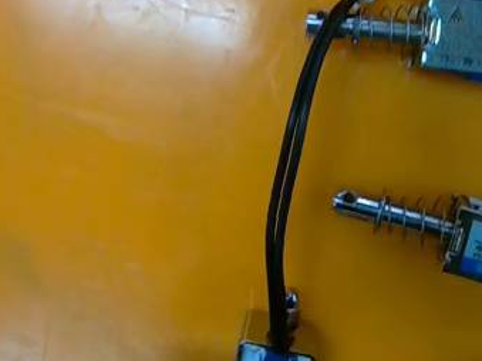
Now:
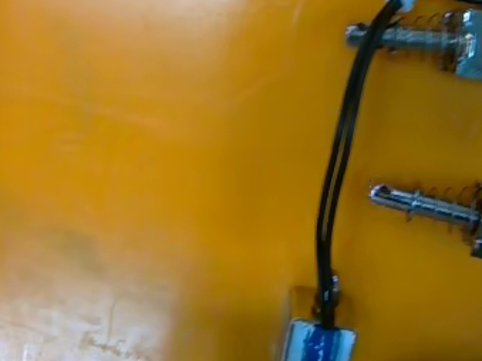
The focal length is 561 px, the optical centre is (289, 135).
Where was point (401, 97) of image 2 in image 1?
[368, 98]
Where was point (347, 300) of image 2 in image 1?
[312, 327]
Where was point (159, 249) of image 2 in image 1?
[104, 262]
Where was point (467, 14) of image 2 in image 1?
[431, 1]
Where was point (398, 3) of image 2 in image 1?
out of view
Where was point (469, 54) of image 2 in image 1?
[434, 41]
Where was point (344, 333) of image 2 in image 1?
[301, 359]
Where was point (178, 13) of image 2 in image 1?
[134, 5]
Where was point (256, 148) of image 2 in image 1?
[212, 151]
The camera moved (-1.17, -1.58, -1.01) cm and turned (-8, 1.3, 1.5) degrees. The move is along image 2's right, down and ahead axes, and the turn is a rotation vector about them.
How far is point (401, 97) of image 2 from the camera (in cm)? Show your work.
In image 1: (368, 98)
Lens distortion: small
Without the rotation = (368, 98) rotated by (8, -1.3, -1.5) degrees = (354, 16)
Parallax in y = 16 - 97 = -81 px
Pixels from centre = 16 - 135 = -119 px
Depth = (focal length * move down - pixels from centre * move ahead) / parallax = (561 * (-1.58) - (-119) * (-1.01)) / (-81) = (-886.38 - 120.19) / (-81) = -1006.57 / (-81) = 12.4 cm
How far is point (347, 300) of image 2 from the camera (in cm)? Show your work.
In image 1: (312, 327)
Lens distortion: small
Without the rotation = (312, 327) rotated by (8, -1.3, -1.5) degrees = (302, 242)
Parallax in y = 242 - 300 = -58 px
Pixels from centre = 242 - 135 = 107 px
Depth = (focal length * move down - pixels from centre * move ahead) / parallax = (561 * (-1.58) - 107 * (-1.01)) / (-58) = (-886.38 - (-108.07)) / (-58) = -778.31 / (-58) = 13.4 cm
